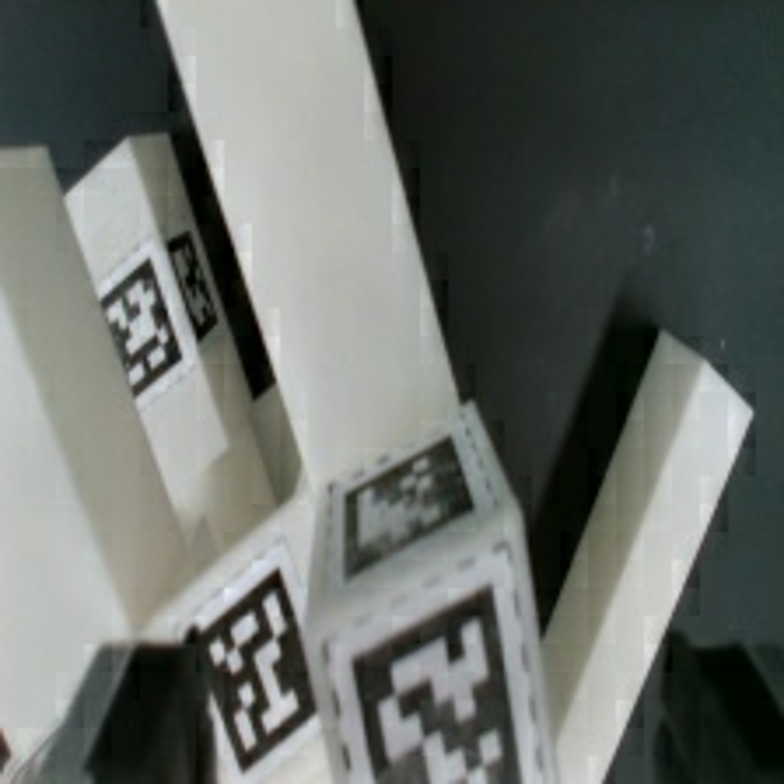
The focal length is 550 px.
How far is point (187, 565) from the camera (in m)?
0.134
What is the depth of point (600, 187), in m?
0.199
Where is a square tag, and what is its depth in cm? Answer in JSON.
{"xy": [250, 638], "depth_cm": 11.3}
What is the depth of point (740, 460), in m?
0.215
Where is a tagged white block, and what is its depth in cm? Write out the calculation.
Location: (421, 635)
Opposite edges: (310, 620), (528, 592)
Size in pixels = √((528 - 310)² + (620 - 592)²) = 220 px
True size ≈ 2.9 cm
Distance from the camera = focal length · true size / size in pixels = 550 · 2.9 / 220 = 7.2 cm
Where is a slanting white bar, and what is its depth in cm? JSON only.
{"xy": [684, 432], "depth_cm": 18.1}
